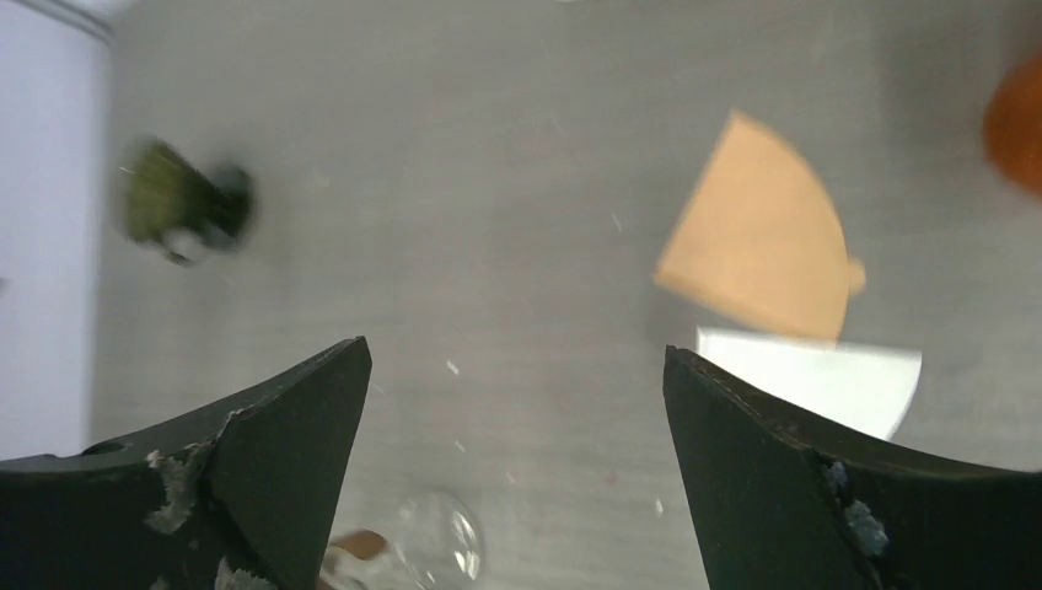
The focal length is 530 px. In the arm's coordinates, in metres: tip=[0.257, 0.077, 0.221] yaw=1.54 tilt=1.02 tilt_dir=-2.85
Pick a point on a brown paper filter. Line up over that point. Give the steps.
Brown paper filter: at (753, 258)
Spot straight below the gripper: (676, 341)
Gap right in the picture ≈ 0.047 m
Gap up in the picture ≈ 0.051 m
Picture right, in the arm's axes = (cos(yaw), sin(yaw)) = (cos(1.54), sin(1.54)) = (0.031, 1.000)
Picture up, in the arm's axes = (-sin(yaw), cos(yaw)) = (-1.000, 0.031)
Move = gap right × picture right + gap up × picture up = 0.047 × (0.031, 1.000) + 0.051 × (-1.000, 0.031) = (-0.050, 0.049) m
Target = tip + move = (0.257, 0.077) + (-0.050, 0.049) = (0.207, 0.126) m
Distance to move = √((-0.050)² + 0.049²) = 0.070 m
Lined up to begin with (within 0.02 m)? 0.070 ≥ 0.02, so no
